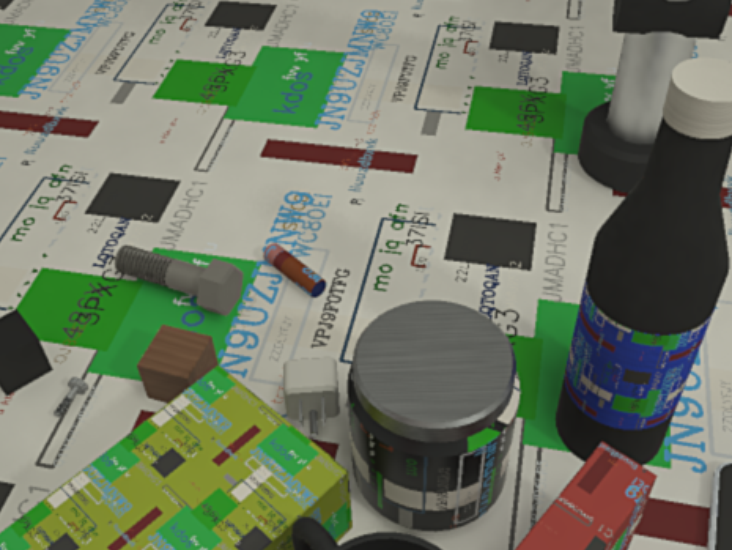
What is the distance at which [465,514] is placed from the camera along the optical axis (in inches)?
17.70

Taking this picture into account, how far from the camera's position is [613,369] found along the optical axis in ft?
1.408

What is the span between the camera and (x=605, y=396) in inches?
17.51

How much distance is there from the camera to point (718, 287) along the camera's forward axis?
0.391 m

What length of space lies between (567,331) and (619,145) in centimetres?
15.5

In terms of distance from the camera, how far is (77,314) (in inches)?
22.70

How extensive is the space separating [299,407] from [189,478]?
8.8cm

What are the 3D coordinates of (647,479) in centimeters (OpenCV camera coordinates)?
(12.6, 9.2, 39.8)

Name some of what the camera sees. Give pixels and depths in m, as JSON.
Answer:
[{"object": "plug", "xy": [310, 390], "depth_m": 0.493}, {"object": "bolt", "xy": [184, 278], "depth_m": 0.565}, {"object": "bottle", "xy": [655, 273], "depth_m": 0.383}]

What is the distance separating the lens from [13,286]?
23.48 inches

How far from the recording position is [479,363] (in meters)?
0.418

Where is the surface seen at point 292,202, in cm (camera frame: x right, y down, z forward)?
(-5.5, -5.3, 64.8)

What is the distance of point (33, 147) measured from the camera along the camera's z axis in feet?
2.312
